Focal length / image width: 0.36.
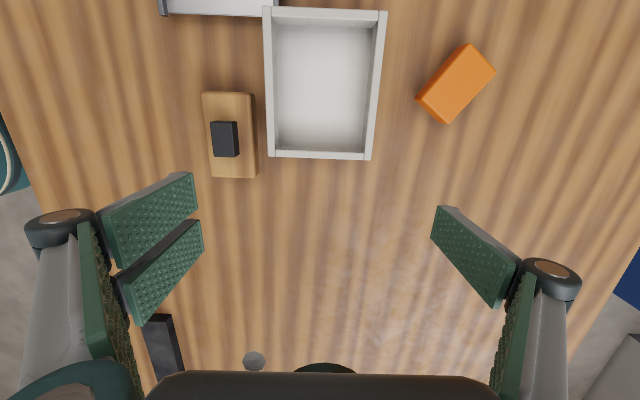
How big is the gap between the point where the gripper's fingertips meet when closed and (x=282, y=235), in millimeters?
320

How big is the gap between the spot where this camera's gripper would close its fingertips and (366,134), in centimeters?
21.2

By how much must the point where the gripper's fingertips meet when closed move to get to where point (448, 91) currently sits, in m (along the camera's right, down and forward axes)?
(0.184, -0.166, 0.177)

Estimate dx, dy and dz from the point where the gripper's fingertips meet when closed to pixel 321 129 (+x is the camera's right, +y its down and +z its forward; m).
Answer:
(0.004, -0.120, 0.203)

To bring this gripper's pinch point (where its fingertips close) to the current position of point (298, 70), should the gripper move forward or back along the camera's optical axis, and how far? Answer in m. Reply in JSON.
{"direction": "forward", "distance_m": 0.174}

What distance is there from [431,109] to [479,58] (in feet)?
0.275

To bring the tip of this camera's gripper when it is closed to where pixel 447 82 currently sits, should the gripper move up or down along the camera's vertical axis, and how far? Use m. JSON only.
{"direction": "up", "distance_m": 0.177}

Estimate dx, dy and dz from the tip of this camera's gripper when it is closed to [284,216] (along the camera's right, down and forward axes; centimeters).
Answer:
(-6.5, 1.8, 29.2)

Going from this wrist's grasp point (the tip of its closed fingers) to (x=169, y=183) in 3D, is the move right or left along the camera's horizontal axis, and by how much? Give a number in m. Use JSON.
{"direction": "left", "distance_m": 0.083}

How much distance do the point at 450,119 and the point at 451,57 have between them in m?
0.085

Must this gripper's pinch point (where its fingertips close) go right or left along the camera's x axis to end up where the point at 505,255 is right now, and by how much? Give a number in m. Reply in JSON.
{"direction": "right", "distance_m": 0.091}

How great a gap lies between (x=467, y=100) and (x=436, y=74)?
0.191ft

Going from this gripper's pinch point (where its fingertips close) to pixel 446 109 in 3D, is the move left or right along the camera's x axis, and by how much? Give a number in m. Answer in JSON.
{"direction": "right", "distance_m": 0.186}

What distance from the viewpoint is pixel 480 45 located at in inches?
14.22

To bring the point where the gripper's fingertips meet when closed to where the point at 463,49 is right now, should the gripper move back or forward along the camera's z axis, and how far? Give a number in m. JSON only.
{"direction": "forward", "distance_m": 0.159}

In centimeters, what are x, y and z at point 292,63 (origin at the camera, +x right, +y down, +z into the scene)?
(-3.8, -19.0, 34.6)

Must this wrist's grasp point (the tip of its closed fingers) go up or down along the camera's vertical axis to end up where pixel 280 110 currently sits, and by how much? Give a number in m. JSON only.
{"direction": "up", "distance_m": 0.145}

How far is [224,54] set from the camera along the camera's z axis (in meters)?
0.369

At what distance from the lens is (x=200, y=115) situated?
0.401m

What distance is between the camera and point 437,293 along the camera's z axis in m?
0.532
